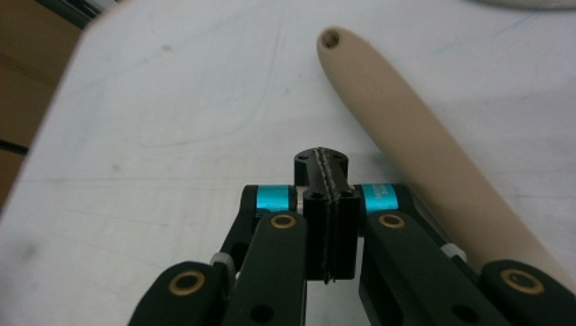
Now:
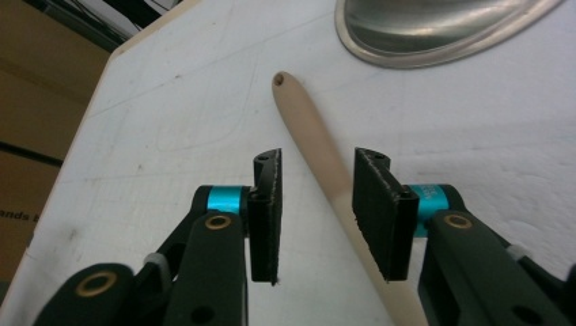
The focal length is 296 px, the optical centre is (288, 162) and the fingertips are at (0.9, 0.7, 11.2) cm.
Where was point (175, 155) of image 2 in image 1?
[164, 153]
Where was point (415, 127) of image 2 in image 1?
out of view
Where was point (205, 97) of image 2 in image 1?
[205, 72]
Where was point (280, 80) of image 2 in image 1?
[331, 41]
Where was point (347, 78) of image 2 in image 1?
[455, 34]
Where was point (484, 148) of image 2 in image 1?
out of view
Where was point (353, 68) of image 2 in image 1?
[468, 17]
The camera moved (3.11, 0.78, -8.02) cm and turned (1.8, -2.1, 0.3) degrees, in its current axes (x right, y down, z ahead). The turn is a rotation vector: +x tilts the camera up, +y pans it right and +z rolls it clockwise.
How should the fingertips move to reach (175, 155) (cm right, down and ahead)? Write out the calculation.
Match in image 1: (164, 153)
Lens distortion: small
Corrected for the turn = (164, 153) rotated by (-1.8, 2.1, -0.3) degrees = (177, 163)
Shift in y = 163 - 155 = 8 px, too small to triangulate
Estimated depth ≈ 29.7 cm
Right of the camera = (x - centre x) · depth / focal length = (175 - 288) · 29.7 / 296 = -11.3 cm
Down from the camera = (y - centre y) · depth / focal length = (155 - 162) · 29.7 / 296 = -0.7 cm
Offset = (right, down, depth) - fingertips = (-11.3, -0.7, 29.7) - (0.9, 0.7, 11.2) = (-12.2, -1.4, 18.5) cm
Would the fingertips close on that exact spot? no
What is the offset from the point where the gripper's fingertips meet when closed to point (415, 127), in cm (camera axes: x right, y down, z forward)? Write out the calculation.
Match in image 1: out of view, so can't triangulate
Estimated depth ≈ 15.6 cm
Right of the camera = (x - centre x) · depth / focal length = (415 - 288) · 15.6 / 296 = 6.7 cm
Down from the camera = (y - centre y) · depth / focal length = (127 - 162) · 15.6 / 296 = -1.8 cm
Offset = (right, down, depth) - fingertips = (6.7, -1.8, 15.6) - (0.9, 0.7, 11.2) = (5.8, -2.5, 4.4) cm
Would the fingertips close on that exact spot? no
